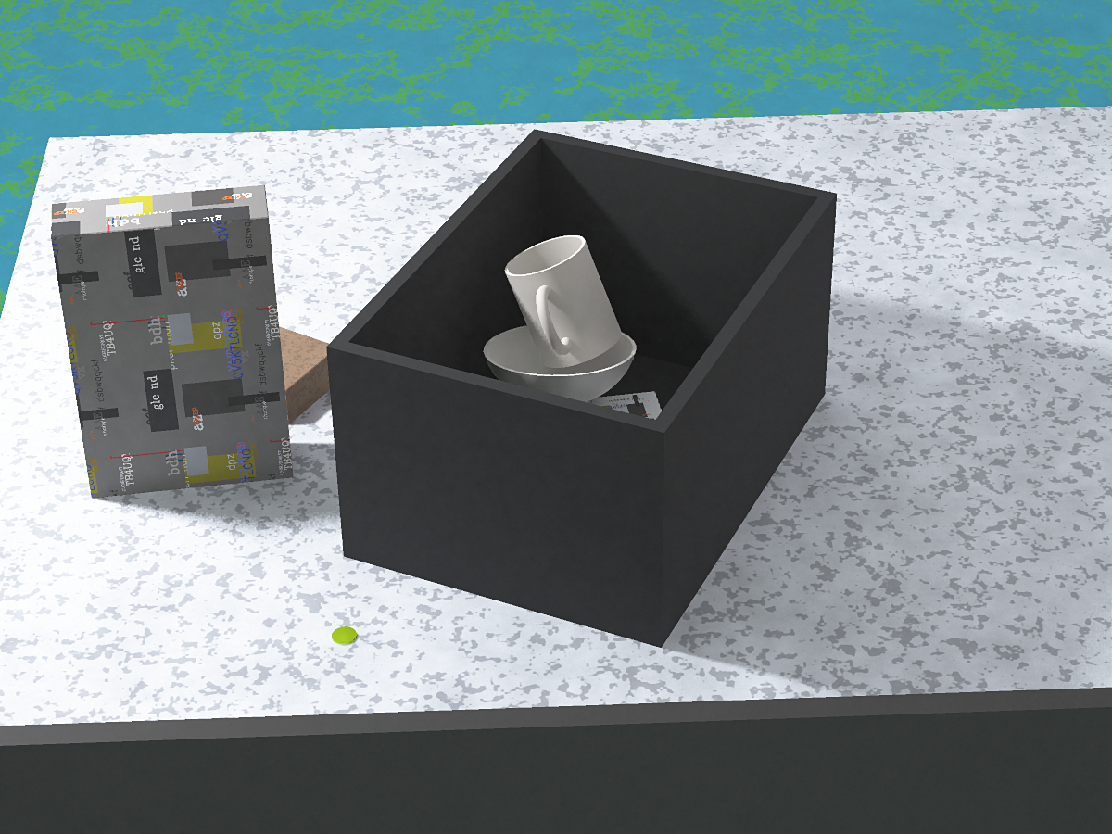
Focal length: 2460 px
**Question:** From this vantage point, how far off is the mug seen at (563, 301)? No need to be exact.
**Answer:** 2.2 metres

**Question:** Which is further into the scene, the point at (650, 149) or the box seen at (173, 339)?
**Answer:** The point at (650, 149)

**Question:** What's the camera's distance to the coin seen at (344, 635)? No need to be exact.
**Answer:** 2.1 metres

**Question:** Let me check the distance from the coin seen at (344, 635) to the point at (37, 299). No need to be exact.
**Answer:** 0.6 metres

